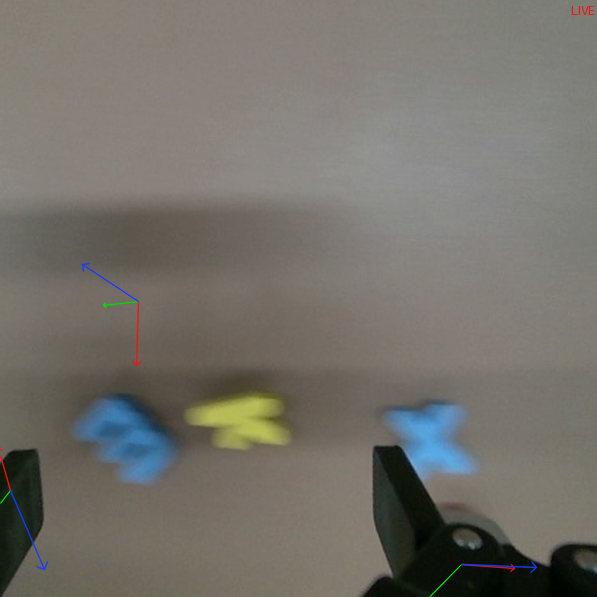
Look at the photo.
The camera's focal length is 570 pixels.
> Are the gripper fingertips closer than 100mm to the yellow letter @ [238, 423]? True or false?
True.
